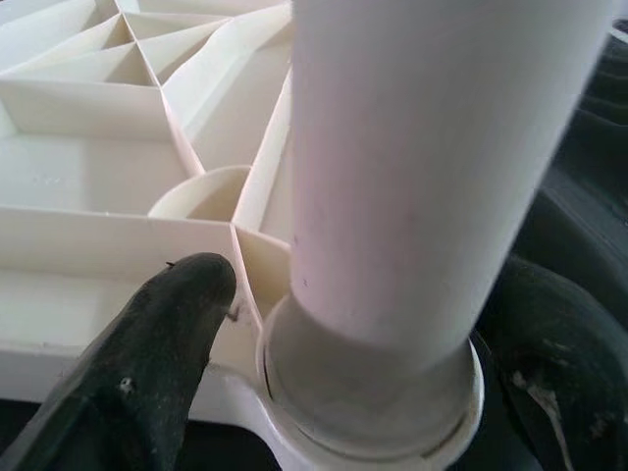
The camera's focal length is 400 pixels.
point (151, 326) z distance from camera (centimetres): 6.6
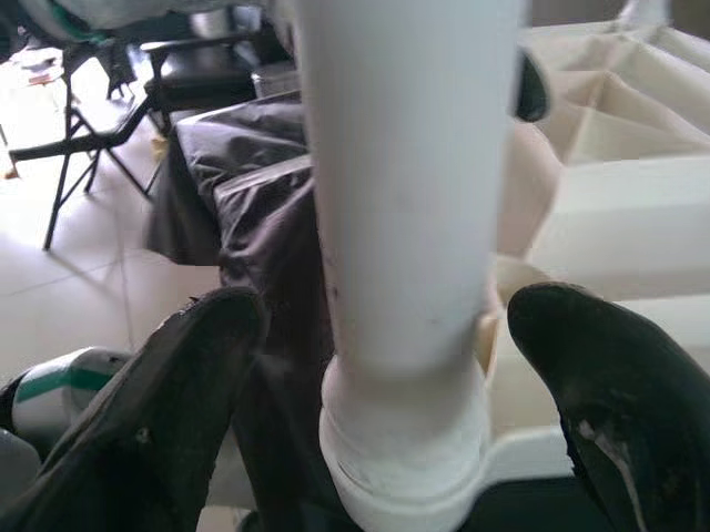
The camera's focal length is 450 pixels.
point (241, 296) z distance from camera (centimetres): 9.3
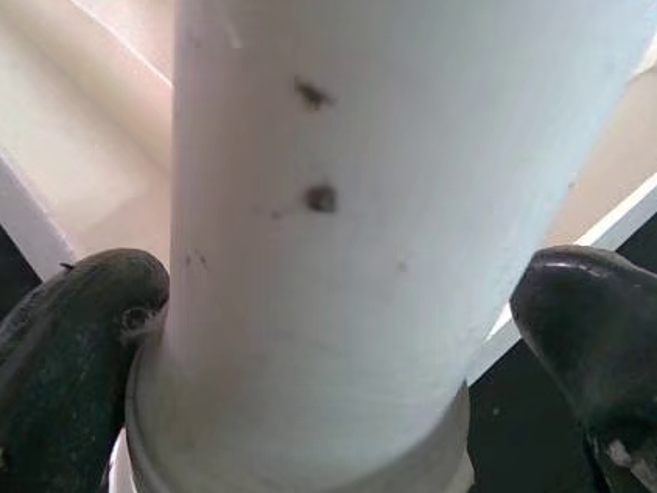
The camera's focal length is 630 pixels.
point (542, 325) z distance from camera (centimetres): 8.7
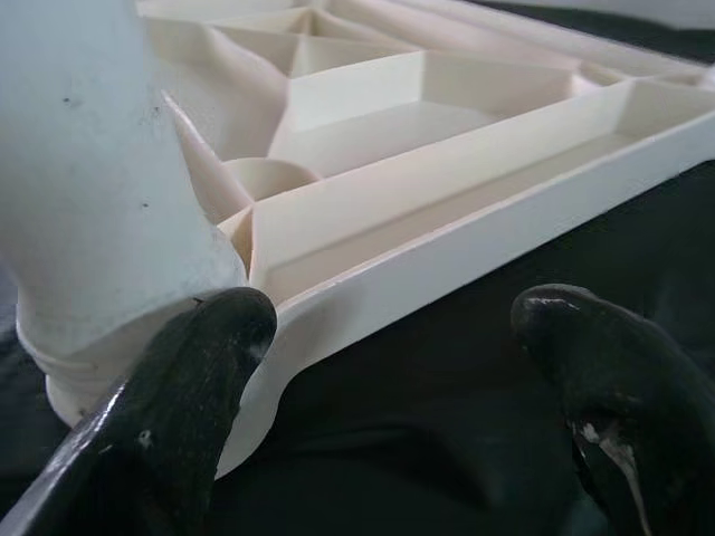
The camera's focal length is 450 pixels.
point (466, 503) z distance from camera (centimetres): 11.5
